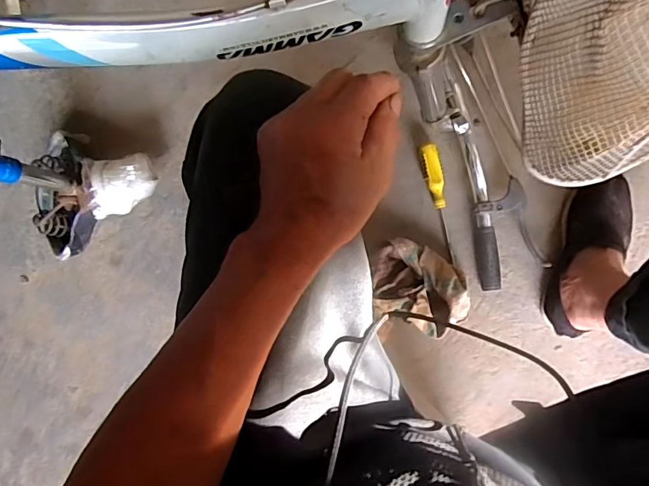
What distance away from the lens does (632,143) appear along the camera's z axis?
0.386 meters

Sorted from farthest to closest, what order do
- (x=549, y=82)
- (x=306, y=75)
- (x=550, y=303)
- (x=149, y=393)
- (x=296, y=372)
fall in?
(x=306, y=75) → (x=550, y=303) → (x=549, y=82) → (x=296, y=372) → (x=149, y=393)

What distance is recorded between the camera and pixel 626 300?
0.569m

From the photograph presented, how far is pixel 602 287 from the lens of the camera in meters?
0.647

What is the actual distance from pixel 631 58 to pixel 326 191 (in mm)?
200

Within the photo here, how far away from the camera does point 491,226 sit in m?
0.749

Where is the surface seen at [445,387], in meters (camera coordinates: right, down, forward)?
(0.191, 0.232, 0.764)

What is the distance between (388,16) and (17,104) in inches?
28.35

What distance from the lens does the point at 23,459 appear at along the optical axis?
78.6 centimetres

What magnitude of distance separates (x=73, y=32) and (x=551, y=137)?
0.384 meters

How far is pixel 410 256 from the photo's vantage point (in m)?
0.742

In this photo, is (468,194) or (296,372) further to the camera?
(468,194)

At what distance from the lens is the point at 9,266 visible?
80.0 centimetres

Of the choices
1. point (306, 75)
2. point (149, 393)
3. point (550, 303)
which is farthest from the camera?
point (306, 75)

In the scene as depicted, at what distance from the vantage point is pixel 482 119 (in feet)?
2.530

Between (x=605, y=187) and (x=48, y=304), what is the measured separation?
93.1 cm

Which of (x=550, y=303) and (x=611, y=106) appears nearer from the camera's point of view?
(x=611, y=106)

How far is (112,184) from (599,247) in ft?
2.340

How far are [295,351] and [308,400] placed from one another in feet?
0.125

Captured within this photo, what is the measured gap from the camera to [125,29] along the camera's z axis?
332mm

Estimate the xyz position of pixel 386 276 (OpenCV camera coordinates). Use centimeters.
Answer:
(9.4, 5.1, 73.1)

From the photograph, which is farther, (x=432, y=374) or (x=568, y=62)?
(x=432, y=374)

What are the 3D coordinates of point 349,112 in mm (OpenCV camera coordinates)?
(13, -73, 260)
